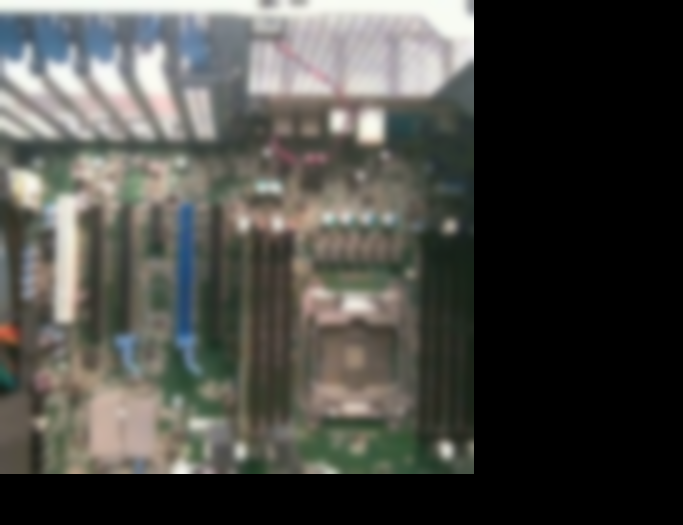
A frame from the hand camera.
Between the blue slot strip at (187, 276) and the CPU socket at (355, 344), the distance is 12 cm.
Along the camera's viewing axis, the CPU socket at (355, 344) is 31 cm out.
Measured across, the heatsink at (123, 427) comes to 4 cm.
